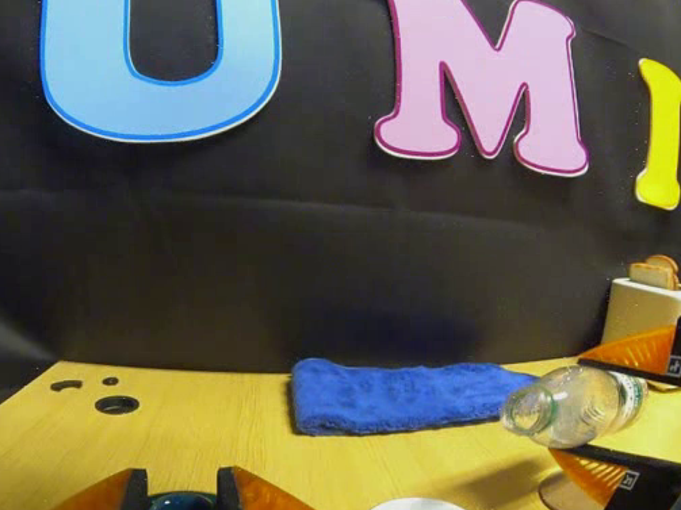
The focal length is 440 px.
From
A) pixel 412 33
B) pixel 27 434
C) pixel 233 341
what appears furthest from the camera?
pixel 233 341

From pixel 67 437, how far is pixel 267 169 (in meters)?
0.41

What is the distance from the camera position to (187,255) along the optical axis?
0.49 meters

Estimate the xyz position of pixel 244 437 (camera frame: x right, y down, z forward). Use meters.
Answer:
(-0.090, 0.225, 0.419)

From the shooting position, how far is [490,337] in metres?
0.62

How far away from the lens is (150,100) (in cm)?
41.0

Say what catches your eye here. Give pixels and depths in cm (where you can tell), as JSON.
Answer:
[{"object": "folded blue cloth", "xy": [396, 392], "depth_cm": 53.1}, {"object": "green neck ring", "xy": [542, 409]}, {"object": "round brown coaster", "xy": [565, 497]}, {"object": "light wooden table", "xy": [201, 436], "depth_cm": 40.7}]

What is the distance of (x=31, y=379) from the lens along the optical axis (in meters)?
0.51

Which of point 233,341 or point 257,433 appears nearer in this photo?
point 257,433

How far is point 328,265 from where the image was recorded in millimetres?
535

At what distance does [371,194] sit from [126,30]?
0.36 m

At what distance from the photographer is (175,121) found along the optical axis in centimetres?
42.3

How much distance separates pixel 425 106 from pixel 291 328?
1.194 feet

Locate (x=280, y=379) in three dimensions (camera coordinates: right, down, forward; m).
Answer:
(-0.078, 0.203, 0.595)

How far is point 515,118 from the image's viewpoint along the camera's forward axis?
1.733ft

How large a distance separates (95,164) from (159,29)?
0.661ft

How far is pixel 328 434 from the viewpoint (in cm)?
44.3

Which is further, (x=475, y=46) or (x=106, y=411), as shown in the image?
(x=475, y=46)
